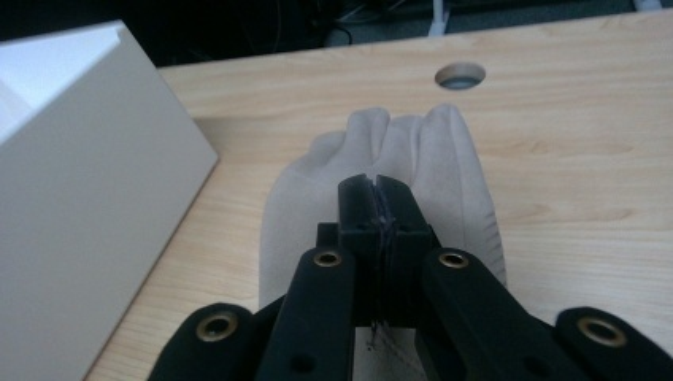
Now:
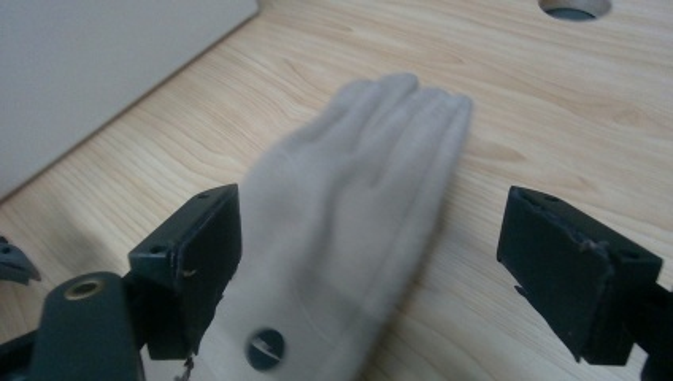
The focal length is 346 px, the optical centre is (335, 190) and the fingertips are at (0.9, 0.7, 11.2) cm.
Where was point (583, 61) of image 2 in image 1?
[489, 116]
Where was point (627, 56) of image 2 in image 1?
[515, 104]
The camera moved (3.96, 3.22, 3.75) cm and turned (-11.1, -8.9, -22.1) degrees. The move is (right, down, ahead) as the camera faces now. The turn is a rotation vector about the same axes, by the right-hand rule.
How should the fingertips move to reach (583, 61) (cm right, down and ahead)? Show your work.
Match in image 1: (489, 116)
Lens distortion: small
With the camera's turn undone = (489, 116) rotated by (11.1, 8.9, 22.1) degrees = (601, 119)
Shift in y = 119 − 61 = 58 px
Pixels from centre = 119 − 190 = -71 px
Depth = (focal length × move down − pixels from centre × move ahead) / shift = (346 × 3.22 − (-71) × 3.75) / 58 = (1114.12 − (-266.25)) / 58 = 1380.37 / 58 = 23.8 cm
Right of the camera ≈ 17.2 cm
Down from the camera ≈ -9.0 cm
Offset = (right, down, depth) − fingertips = (17.2, -9.0, 23.8) − (0.9, 0.7, 11.2) = (16.3, -9.7, 12.6) cm
Would the fingertips close on that exact spot? no
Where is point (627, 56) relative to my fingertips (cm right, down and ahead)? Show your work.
Match in image 1: (515, 104)
Lens distortion: small
With the camera's turn undone = (515, 104) rotated by (11.1, 8.9, 22.1) degrees = (638, 117)
Shift in y = 117 − 56 = 61 px
Pixels from centre = 117 − 190 = -73 px
Depth = (focal length × move down − pixels from centre × move ahead) / shift = (346 × 3.22 − (-73) × 3.75) / 61 = (1114.12 − (-273.75)) / 61 = 1387.87 / 61 = 22.8 cm
Right of the camera = (x − centre x) × depth / focal length = (627 − 335) × 22.8 / 346 = 19.2 cm
Down from the camera = (y − centre y) × depth / focal length = (56 − 190) × 22.8 / 346 = -8.8 cm
Offset = (right, down, depth) − fingertips = (19.2, -8.8, 22.8) − (0.9, 0.7, 11.2) = (18.3, -9.5, 11.6) cm
Would the fingertips close on that exact spot? no
